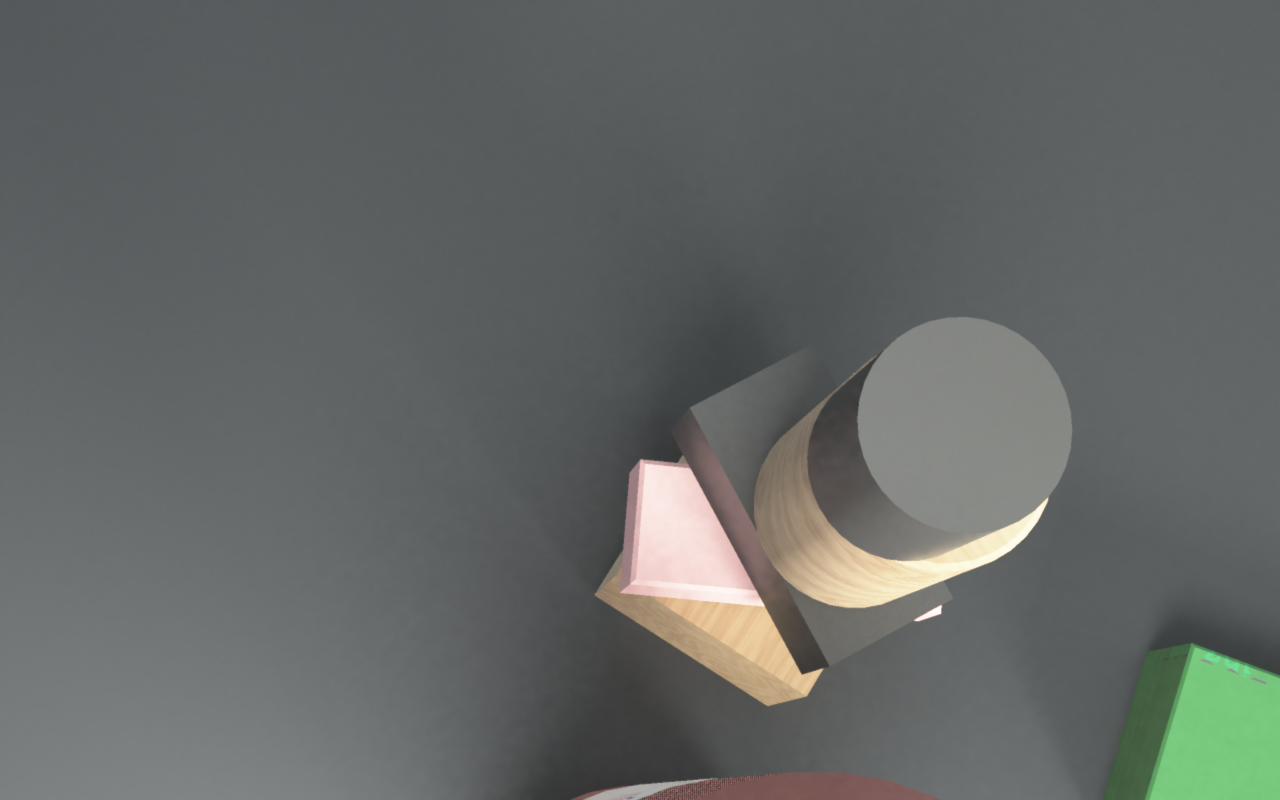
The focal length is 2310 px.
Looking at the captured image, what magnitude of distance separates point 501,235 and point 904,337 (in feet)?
0.794

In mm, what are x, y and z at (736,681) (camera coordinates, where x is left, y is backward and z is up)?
(-24, -574, -70)

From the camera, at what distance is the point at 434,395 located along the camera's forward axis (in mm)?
586

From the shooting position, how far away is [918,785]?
0.583 meters

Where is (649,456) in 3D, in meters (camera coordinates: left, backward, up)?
(-0.002, -0.589, -0.014)

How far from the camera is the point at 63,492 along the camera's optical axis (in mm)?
570

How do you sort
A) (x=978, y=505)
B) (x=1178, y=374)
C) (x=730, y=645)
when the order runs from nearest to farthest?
(x=978, y=505) < (x=730, y=645) < (x=1178, y=374)

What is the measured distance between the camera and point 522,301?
0.592 meters

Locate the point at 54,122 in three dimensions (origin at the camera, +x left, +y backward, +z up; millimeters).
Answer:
(148, -586, 70)

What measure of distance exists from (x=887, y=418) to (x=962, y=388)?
0.013m

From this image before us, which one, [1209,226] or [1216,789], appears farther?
[1209,226]

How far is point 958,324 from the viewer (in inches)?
14.54

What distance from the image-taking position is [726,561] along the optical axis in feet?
1.676

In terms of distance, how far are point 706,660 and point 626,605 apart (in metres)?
0.025

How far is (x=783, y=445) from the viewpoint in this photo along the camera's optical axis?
460mm

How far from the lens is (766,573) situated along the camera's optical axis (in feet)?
1.614

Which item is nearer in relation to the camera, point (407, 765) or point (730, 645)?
point (730, 645)

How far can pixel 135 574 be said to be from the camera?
56.9cm

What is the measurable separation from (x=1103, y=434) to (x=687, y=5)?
15.7 centimetres

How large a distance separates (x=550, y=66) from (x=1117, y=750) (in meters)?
0.229

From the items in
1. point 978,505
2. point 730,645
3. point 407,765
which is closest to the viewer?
point 978,505

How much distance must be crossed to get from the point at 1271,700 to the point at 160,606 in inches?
10.72

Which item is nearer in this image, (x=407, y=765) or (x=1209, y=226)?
(x=407, y=765)
